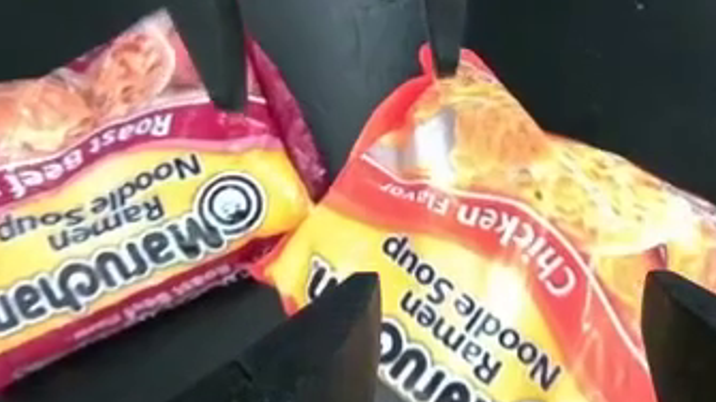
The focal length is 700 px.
To get the orange chicken packet at x=518, y=291 onto the red roast-beef packet at x=103, y=217, is the required image direction down or up? Answer in JSON.
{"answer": "up"}
which way does the red roast-beef packet at x=103, y=217 need to move to get to the orange chicken packet at x=518, y=291? left or right? Answer in JSON.
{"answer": "right"}
